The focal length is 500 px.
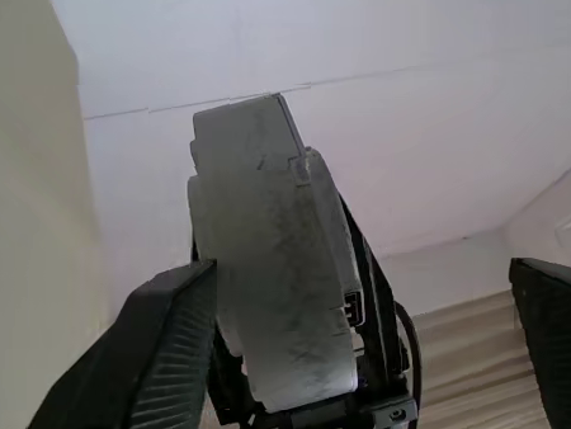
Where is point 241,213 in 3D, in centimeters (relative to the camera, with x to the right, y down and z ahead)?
(-0.9, 0.0, 10.9)

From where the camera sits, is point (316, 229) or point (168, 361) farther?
point (316, 229)

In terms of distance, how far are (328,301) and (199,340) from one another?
31 mm

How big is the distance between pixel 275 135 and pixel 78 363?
0.228 ft

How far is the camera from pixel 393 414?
0.522 feet

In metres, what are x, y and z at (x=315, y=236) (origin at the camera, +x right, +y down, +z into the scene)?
(0.006, 0.005, 0.105)

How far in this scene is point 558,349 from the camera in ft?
0.27

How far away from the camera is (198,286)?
0.09 meters

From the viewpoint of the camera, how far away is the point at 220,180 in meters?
0.11

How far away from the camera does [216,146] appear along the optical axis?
0.12 m

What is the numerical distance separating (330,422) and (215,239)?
85 millimetres

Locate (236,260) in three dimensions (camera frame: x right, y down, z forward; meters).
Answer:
(-0.010, 0.010, 0.106)

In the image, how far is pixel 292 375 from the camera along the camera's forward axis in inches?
4.34

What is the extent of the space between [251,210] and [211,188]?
11 millimetres

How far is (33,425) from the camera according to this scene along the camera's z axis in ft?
0.20

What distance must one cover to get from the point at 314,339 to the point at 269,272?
0.02 meters

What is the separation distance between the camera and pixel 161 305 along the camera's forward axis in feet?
0.25

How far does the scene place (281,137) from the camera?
4.68 inches

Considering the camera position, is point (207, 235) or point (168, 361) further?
point (207, 235)
